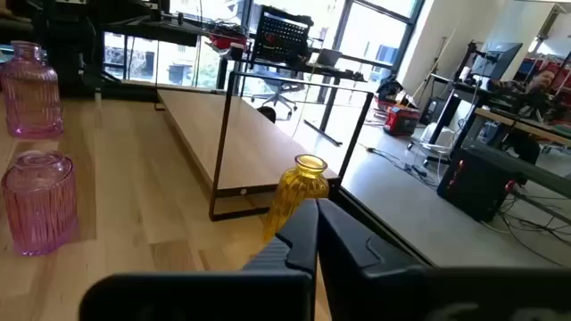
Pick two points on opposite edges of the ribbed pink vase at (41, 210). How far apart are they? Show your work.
Physical span: about 9.0 cm
Opposite edges: (34, 151), (46, 252)
Span in the image = sqrt((46 - 34)^2 + (252 - 151)^2) = 102 px
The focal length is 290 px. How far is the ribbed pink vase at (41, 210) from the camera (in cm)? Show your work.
Distance from the camera = focal length * physical span / span in the image = 290 * 9.0 / 102 = 25.6 cm
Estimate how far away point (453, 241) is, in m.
2.15
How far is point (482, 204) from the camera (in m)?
2.53
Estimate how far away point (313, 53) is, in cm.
307.3
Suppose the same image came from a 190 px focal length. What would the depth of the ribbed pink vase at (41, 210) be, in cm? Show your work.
Distance from the camera = focal length * physical span / span in the image = 190 * 9.0 / 102 = 16.8 cm
